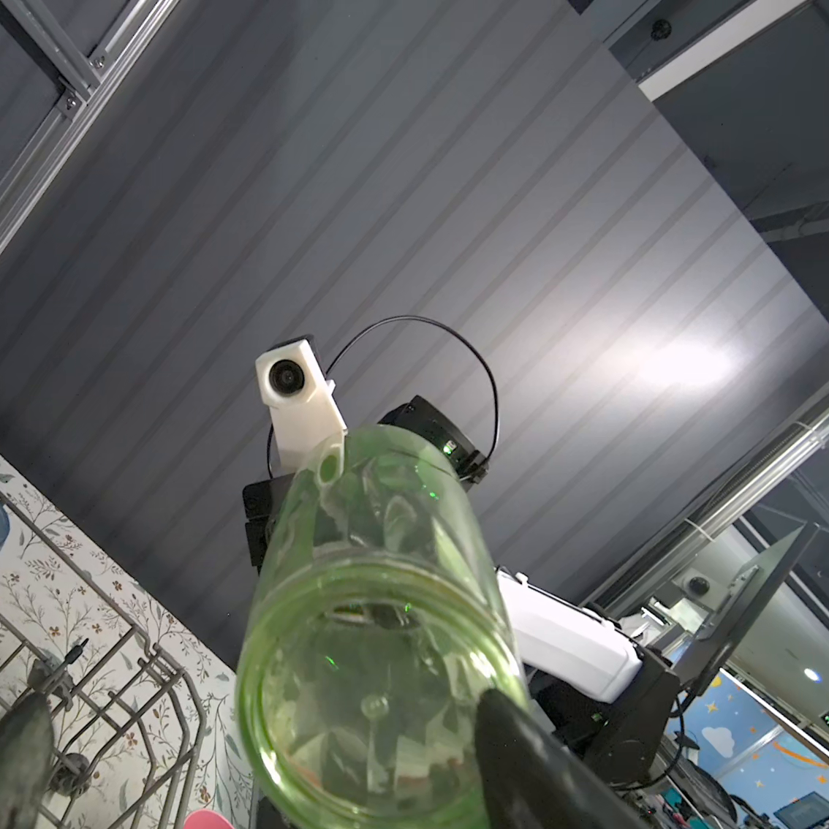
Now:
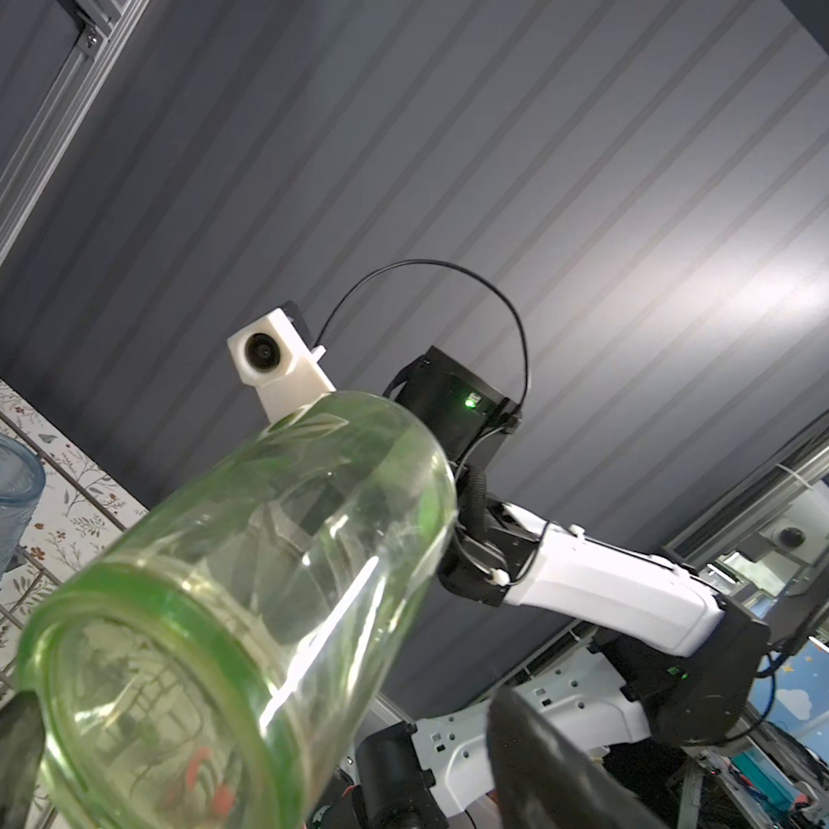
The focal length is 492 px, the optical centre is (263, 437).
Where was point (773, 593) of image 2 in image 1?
[691, 636]
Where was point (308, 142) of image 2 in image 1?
[272, 209]
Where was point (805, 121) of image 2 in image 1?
[695, 224]
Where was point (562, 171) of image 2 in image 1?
[498, 251]
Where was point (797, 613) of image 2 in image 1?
[702, 658]
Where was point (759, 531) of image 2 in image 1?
[672, 579]
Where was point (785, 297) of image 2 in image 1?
[686, 371]
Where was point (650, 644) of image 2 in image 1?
[580, 690]
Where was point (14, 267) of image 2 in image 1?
out of view
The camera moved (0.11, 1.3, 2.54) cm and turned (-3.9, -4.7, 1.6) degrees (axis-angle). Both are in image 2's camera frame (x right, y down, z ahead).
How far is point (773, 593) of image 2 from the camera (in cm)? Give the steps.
In image 1: (691, 636)
Lens distortion: small, but non-square pixels can throw off triangulation
Estimated depth ≈ 67.5 cm
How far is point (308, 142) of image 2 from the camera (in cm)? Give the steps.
In image 1: (272, 209)
Lens distortion: small, but non-square pixels can throw off triangulation
Estimated depth ≈ 63.2 cm
